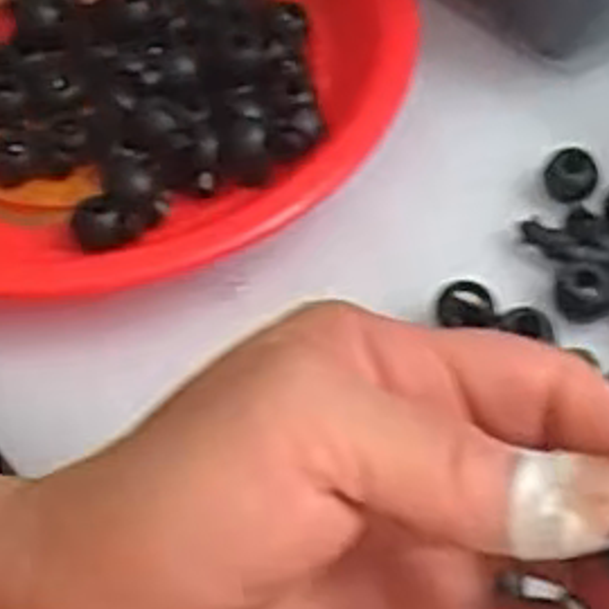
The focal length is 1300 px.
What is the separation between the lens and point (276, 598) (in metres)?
0.26

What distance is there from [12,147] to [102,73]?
39 mm

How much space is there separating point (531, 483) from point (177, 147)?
0.20 meters

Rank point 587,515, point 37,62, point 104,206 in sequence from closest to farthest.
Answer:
point 587,515 → point 104,206 → point 37,62

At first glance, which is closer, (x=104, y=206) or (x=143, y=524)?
(x=143, y=524)

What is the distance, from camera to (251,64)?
0.42 meters

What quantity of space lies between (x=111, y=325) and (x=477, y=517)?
0.15 m

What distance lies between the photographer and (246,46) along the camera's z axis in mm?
421

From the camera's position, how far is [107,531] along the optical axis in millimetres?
246

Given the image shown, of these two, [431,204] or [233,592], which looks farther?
[431,204]

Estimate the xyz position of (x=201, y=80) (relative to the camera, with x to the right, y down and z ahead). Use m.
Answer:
(-0.033, -0.072, 0.412)

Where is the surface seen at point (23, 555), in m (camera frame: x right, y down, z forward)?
(-0.054, 0.049, 0.251)

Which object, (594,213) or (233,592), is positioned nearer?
(233,592)

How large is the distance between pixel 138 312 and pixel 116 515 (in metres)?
0.12

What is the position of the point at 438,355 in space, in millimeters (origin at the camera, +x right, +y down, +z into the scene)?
(27, 10, 271)

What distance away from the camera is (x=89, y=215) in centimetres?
38.5

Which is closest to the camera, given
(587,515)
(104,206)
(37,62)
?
(587,515)

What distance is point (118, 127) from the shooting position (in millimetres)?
408

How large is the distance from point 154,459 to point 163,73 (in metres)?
0.19

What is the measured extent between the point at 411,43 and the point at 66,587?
0.838 ft

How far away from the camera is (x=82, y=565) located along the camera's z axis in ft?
0.81

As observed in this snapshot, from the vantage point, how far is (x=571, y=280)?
387mm

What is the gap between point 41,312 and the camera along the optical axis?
14.42 inches
